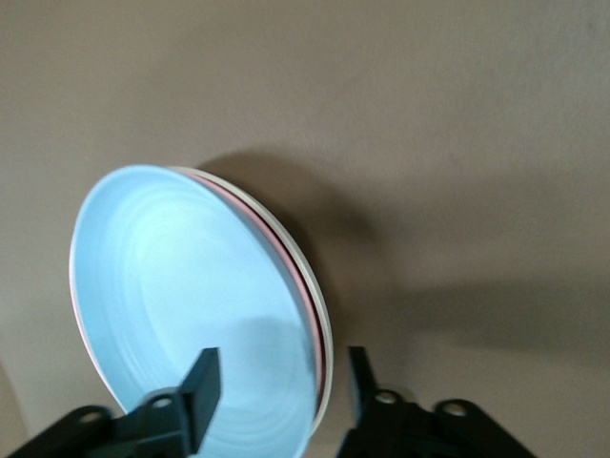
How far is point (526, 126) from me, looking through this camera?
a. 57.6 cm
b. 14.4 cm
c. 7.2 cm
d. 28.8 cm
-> b.
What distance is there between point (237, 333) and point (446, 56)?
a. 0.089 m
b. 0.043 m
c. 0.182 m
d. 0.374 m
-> c.
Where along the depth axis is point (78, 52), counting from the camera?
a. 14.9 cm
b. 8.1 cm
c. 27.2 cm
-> c.
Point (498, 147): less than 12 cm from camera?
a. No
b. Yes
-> a.
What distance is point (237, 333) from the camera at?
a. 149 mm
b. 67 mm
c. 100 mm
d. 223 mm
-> d.
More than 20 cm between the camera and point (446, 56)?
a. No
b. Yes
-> a.
